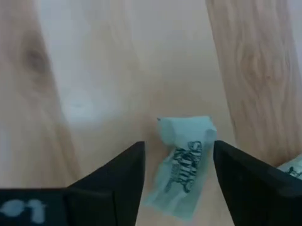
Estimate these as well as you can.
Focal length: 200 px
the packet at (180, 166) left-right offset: 1 millimeter to the left.
